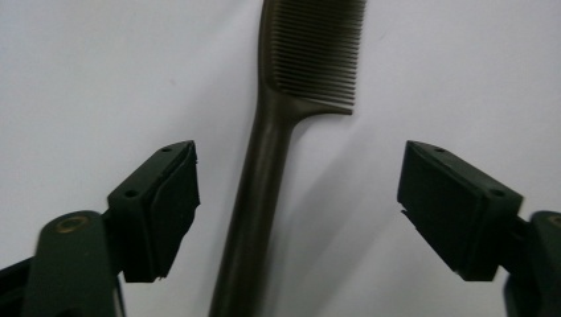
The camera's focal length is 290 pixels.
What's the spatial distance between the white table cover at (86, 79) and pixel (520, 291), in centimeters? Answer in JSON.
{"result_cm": 19}
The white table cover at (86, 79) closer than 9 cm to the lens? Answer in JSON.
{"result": false}
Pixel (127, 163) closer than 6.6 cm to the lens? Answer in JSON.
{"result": false}
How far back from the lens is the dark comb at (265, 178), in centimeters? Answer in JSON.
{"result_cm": 13}
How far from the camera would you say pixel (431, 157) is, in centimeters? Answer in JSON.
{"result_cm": 9}
